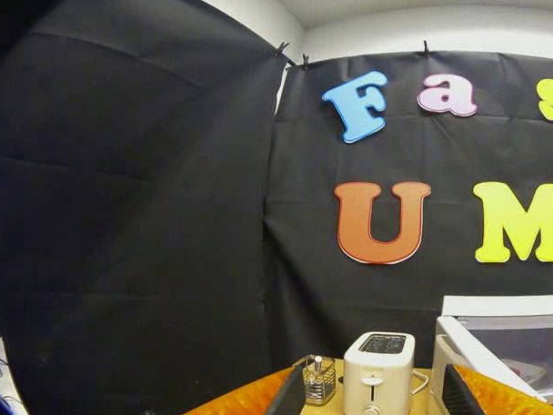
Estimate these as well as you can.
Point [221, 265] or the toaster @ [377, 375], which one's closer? the toaster @ [377, 375]
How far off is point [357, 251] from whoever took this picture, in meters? 0.821 m
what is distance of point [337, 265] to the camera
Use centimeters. 83.7 cm
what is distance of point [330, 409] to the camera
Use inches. 16.5 in
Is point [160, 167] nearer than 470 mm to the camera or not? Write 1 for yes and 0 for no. 0
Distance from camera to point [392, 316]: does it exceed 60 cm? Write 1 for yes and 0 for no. 1
